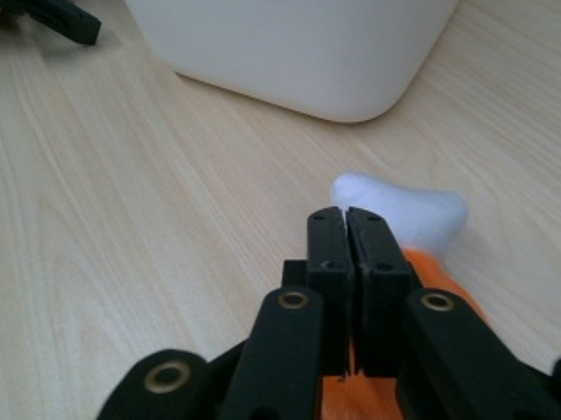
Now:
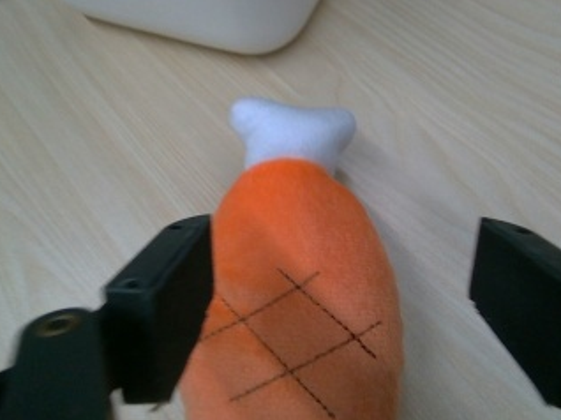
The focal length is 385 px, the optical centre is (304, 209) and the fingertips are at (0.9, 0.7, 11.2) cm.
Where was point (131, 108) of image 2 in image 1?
[212, 167]
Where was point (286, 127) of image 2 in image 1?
[398, 211]
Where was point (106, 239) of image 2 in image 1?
[171, 306]
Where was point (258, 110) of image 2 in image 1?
[366, 188]
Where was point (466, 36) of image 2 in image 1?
out of view
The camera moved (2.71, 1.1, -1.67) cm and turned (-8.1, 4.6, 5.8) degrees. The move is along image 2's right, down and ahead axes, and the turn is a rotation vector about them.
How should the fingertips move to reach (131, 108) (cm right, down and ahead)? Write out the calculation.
In image 1: (212, 167)
Lens distortion: small
Without the rotation = (212, 167) rotated by (8.1, -4.6, -5.8) degrees = (169, 121)
Disparity in x = 169 − 131 = 38 px
Pixels from centre = 169 − 304 = -135 px
Depth = (focal length × move right − pixels from centre × move ahead) / disparity = (385 × 2.71 − (-135) × (-1.67)) / 38 = (1043.35 − 225.45) / 38 = 817.9 / 38 = 21.5 cm
Right of the camera = (x − centre x) × depth / focal length = (131 − 304) × 21.5 / 385 = -9.7 cm
Down from the camera = (y − centre y) × depth / focal length = (108 − 209) × 21.5 / 385 = -5.6 cm
Offset = (right, down, depth) − fingertips = (-9.7, -5.6, 21.5) − (0.9, 0.7, 11.2) = (-10.6, -6.3, 10.3) cm
Between the fingers? no
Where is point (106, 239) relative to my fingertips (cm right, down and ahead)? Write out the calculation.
In image 1: (171, 306)
Lens distortion: small
Without the rotation = (171, 306) rotated by (8.1, -4.6, -5.8) degrees = (148, 266)
Disparity in x = 148 − 106 = 42 px
Pixels from centre = 148 − 304 = -156 px
Depth = (focal length × move right − pixels from centre × move ahead) / disparity = (385 × 2.71 − (-156) × (-1.67)) / 42 = (1043.35 − 260.52) / 42 = 782.83 / 42 = 18.6 cm
Right of the camera = (x − centre x) × depth / focal length = (106 − 304) × 18.6 / 385 = -9.6 cm
Down from the camera = (y − centre y) × depth / focal length = (239 − 209) × 18.6 / 385 = 1.4 cm
Offset = (right, down, depth) − fingertips = (-9.6, 1.4, 18.6) − (0.9, 0.7, 11.2) = (-10.5, 0.7, 7.4) cm
Between the fingers? no
